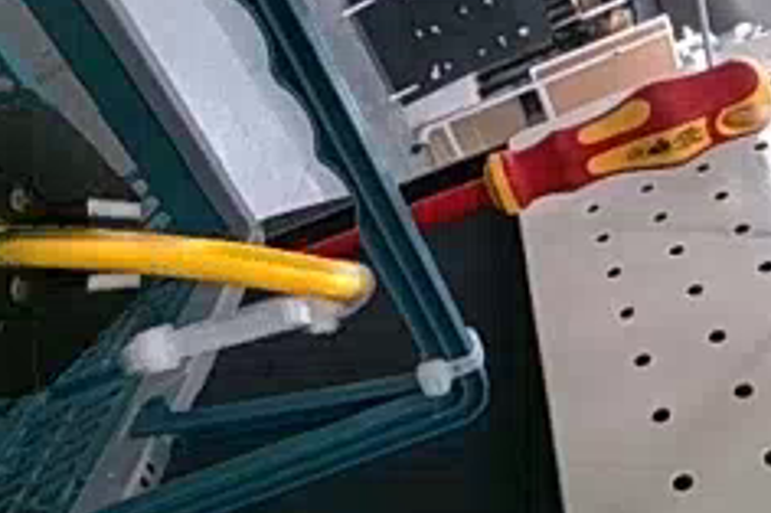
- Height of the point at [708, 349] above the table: 0.0 in
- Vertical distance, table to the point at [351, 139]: 6.0 in
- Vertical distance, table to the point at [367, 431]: 3.2 in
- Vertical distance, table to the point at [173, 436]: 3.1 in
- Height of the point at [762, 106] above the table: 3.1 in
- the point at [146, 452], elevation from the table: 3.3 in
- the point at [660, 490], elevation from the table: 0.0 in
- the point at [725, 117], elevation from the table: 3.1 in
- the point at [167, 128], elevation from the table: 5.6 in
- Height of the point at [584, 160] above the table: 3.2 in
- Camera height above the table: 7.8 in
